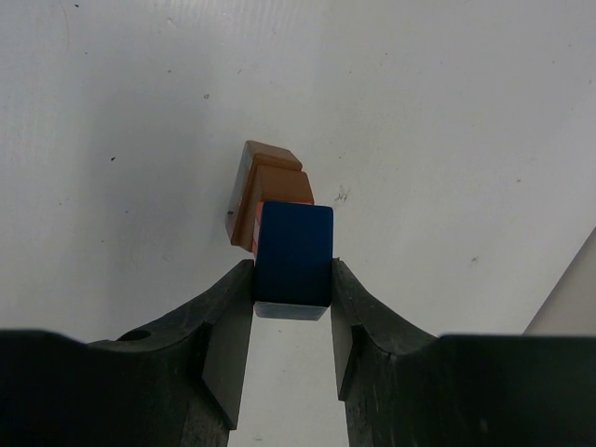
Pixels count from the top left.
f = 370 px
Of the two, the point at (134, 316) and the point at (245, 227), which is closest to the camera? the point at (245, 227)
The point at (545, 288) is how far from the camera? 0.409 m
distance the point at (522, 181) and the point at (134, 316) 0.334 m
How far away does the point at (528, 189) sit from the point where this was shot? 0.327 m
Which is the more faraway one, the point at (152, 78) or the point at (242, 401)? the point at (242, 401)
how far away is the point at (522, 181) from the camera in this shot 0.319 m
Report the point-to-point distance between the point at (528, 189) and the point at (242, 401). 0.324 m
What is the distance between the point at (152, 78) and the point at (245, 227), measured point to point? 0.094 m
